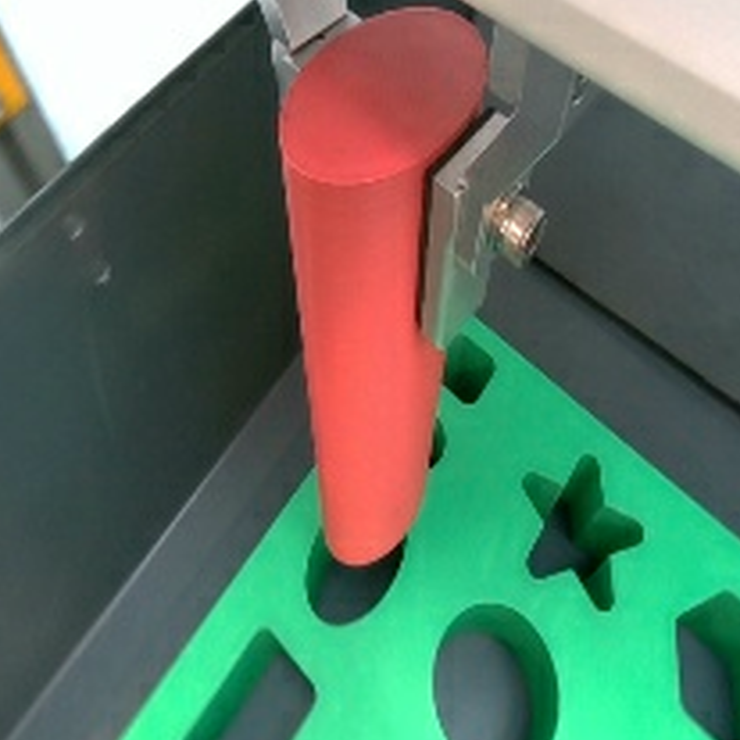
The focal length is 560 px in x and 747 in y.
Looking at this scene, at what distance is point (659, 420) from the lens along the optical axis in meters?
0.339

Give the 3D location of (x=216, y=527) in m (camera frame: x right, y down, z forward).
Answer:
(-0.088, 0.067, 0.316)

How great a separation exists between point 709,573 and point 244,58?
0.923ft

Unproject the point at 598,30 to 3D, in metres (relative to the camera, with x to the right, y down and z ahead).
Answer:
(0.030, -0.033, 0.072)

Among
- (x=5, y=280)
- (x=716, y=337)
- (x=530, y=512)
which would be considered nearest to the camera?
(x=5, y=280)

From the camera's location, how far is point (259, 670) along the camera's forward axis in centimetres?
27.4

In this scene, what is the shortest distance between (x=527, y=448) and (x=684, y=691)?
120mm

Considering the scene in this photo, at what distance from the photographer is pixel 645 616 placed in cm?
24.7

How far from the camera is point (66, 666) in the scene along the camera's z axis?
0.287m

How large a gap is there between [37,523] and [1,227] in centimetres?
10.6

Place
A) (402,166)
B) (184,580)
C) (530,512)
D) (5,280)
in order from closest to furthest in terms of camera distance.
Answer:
1. (402,166)
2. (5,280)
3. (530,512)
4. (184,580)

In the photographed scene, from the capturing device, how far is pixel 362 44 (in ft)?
0.399

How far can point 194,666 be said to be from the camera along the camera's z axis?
0.790 feet

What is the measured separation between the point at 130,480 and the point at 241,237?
0.369ft

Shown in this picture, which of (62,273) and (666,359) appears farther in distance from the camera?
(666,359)

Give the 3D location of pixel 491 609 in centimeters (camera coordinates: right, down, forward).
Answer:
(5.6, 8.3, 25.7)

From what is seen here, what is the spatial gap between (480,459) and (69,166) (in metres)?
0.208

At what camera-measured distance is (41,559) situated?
26.1 cm

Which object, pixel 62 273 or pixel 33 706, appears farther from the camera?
pixel 33 706

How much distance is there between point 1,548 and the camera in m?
0.245

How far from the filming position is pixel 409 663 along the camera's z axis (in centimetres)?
24.1

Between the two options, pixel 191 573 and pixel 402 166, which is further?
pixel 191 573

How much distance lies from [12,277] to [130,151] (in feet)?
0.203
